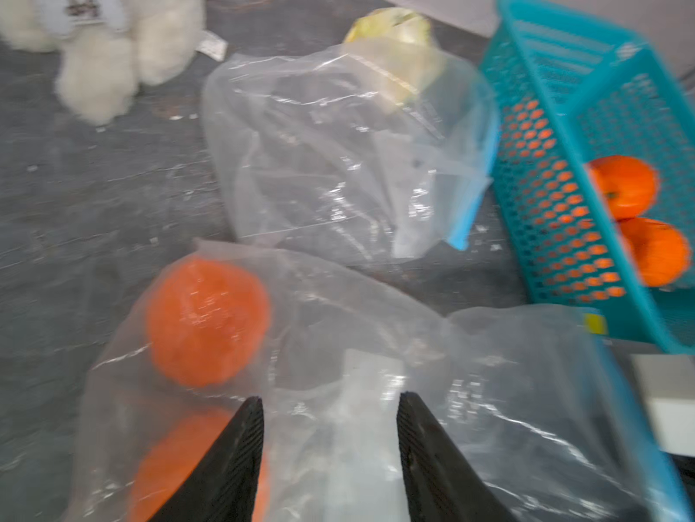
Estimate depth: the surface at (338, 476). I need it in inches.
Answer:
8.1 in
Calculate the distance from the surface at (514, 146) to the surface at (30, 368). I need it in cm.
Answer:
43.7 cm
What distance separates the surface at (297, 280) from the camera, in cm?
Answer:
24.2 cm
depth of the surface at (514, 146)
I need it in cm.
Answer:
31.8 cm
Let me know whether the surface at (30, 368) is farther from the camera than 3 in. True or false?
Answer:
True
